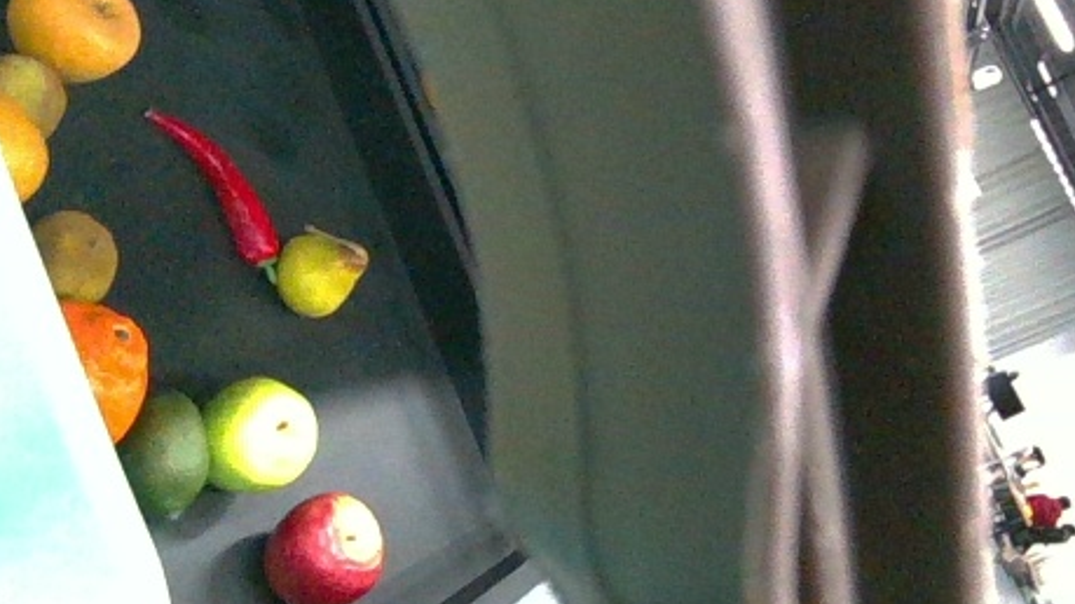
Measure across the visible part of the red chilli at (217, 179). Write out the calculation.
Actual span ≈ 13.7 cm
Opposite edges: (174, 117), (273, 259)
Span in pixels = √((273 − 174)² + (259 − 117)²) = 173 px
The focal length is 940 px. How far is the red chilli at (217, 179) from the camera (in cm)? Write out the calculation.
Distance = focal length × actual span / span in pixels = 940 × 13.7 / 173 = 74.4 cm
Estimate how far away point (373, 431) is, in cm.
81.7
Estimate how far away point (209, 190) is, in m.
0.761
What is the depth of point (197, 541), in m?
0.620
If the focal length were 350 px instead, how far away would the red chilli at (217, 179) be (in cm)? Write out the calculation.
Distance = focal length × actual span / span in pixels = 350 × 13.7 / 173 = 27.7 cm
